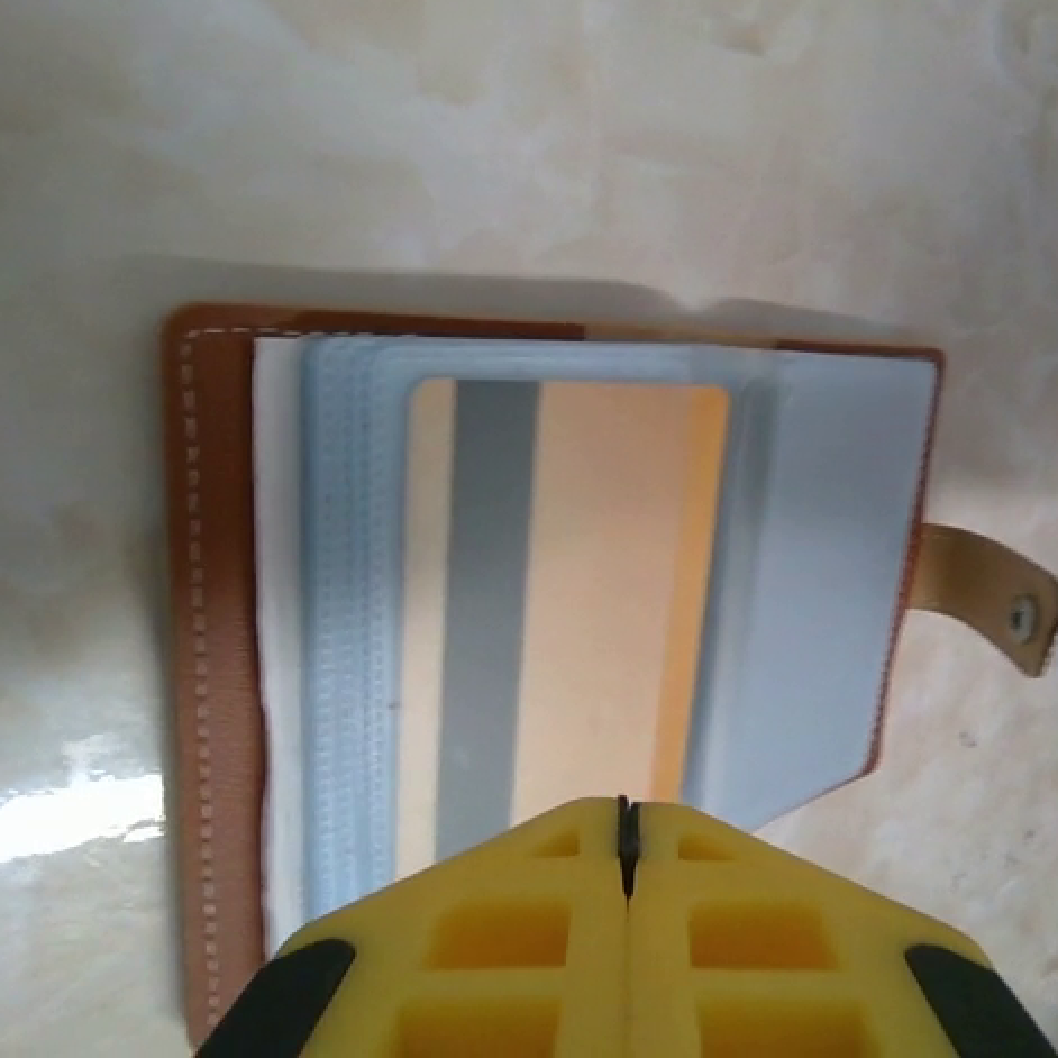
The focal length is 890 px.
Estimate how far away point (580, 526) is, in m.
0.13
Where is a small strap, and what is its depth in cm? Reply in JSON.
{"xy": [993, 598], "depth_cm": 19.1}
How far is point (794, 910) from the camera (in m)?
0.07
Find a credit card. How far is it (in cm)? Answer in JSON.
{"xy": [571, 585], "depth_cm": 13.4}
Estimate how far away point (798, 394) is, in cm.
15.8
